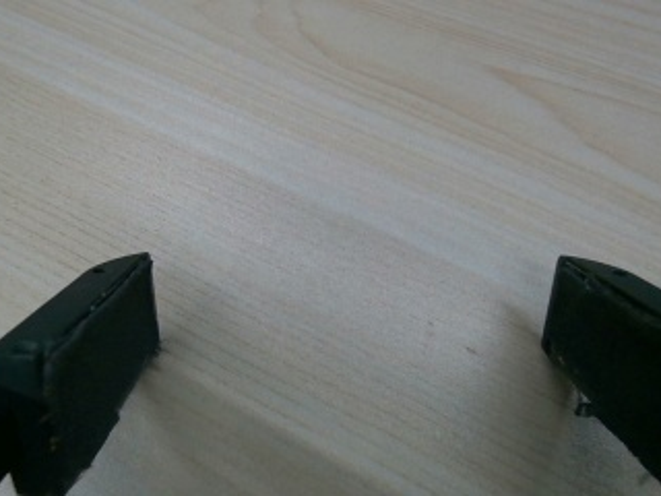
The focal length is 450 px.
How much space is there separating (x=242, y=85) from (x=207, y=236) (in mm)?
53

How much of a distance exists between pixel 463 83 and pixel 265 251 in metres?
0.082

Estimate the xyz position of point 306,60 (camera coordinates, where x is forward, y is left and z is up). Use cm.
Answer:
(14.2, 0.8, 5.9)

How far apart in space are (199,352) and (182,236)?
3.0cm

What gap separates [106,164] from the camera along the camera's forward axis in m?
0.122

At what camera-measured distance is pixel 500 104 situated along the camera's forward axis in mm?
137

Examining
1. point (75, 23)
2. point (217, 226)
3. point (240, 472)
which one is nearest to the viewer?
point (240, 472)

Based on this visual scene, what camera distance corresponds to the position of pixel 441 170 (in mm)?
125

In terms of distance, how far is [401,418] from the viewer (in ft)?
0.315

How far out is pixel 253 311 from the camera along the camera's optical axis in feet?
0.345

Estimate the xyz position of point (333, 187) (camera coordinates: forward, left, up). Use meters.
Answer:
(0.121, -0.001, 0.016)

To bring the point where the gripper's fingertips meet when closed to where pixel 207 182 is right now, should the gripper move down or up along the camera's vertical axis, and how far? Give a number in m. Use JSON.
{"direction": "up", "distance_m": 0.024}

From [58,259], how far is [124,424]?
45 millimetres

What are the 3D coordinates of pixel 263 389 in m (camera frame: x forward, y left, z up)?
(0.097, 0.015, -0.031)

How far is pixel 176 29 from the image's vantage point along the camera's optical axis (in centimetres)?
14.7

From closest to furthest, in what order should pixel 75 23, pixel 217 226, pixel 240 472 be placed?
pixel 240 472 < pixel 217 226 < pixel 75 23

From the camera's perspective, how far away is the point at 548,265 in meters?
0.114

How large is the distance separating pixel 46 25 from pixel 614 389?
18.6cm

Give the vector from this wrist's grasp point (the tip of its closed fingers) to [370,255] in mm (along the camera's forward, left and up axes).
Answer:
(0, -6, 5)

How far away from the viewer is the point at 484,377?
101 millimetres

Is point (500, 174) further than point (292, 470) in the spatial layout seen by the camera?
Yes

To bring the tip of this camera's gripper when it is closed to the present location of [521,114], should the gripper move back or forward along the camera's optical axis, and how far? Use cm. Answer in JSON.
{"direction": "forward", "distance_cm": 2.3}

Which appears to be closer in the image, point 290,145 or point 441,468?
point 441,468

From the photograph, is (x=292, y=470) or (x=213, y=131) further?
(x=213, y=131)

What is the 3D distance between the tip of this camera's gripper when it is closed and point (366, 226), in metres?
0.014

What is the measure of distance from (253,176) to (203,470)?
72 mm

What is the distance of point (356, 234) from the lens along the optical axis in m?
0.115
